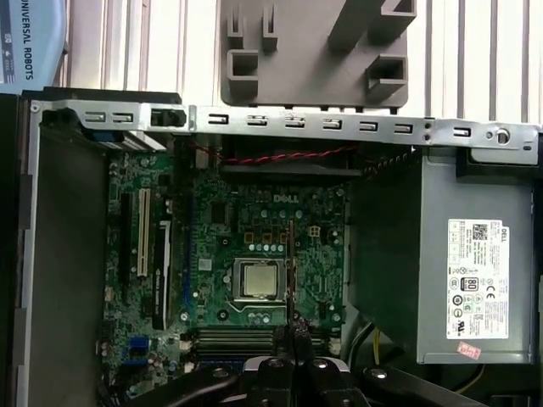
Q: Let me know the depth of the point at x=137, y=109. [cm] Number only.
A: 18.8
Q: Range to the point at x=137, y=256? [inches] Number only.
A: 12.8
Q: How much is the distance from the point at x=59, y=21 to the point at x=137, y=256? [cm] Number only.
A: 23.8
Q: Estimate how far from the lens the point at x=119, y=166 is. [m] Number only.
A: 0.339
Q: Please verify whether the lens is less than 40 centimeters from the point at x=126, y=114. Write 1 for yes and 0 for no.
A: 1
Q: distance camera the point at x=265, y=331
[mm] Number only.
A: 346
